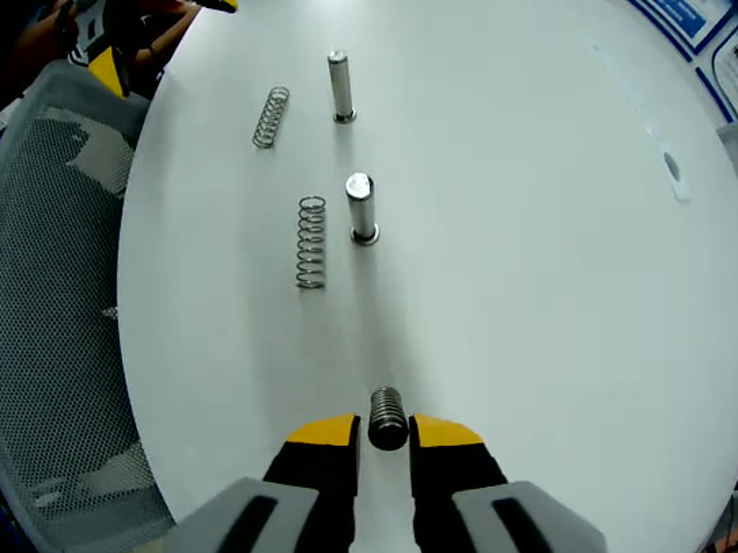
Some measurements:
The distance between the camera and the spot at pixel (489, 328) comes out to 15.5 centimeters.
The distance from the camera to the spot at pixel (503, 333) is 15.4 centimeters.
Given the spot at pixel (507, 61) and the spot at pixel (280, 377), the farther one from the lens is the spot at pixel (507, 61).
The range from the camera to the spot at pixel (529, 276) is 16.0 centimeters.
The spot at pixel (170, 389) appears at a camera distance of 15.1 centimeters.
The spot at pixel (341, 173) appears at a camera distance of 17.4 centimeters.
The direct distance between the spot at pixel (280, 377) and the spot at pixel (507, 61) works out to 32.6 centimeters.
